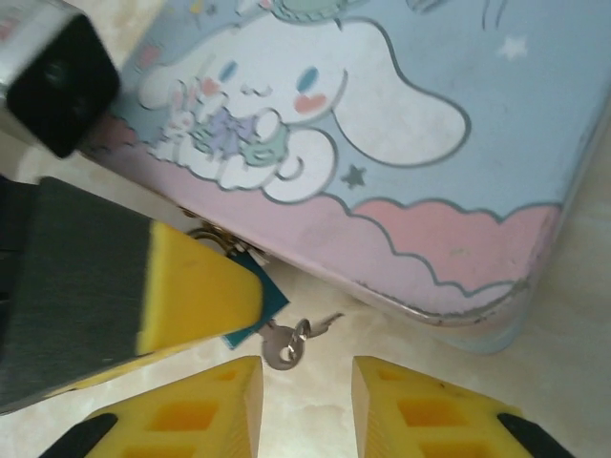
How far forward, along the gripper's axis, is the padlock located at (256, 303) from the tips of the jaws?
2.9 cm
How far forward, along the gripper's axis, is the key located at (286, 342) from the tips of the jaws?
2.6 cm
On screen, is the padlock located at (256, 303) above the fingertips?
yes
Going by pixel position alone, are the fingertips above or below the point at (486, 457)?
above
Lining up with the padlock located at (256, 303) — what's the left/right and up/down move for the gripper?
left: 1.6 cm; up: 0.0 cm
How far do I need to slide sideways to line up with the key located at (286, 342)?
left: 0.7 cm
